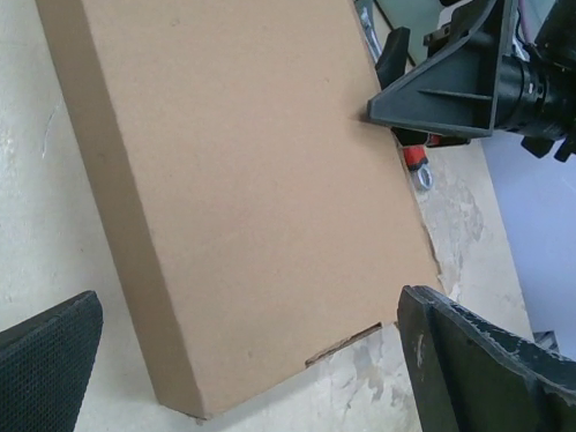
what is distance of the point at (x=180, y=349) to the camera
Report lengths in centimetres. No need to be exact. Leave out the unit.

23

camera to the point at (x=148, y=351) distance pls
Report lengths in centimetres. No need to be exact. Leave out the unit.

27

In this photo, does the point at (x=313, y=156) lie less than 67 centimetres from the point the shot was taken from? Answer yes or no.

Yes.

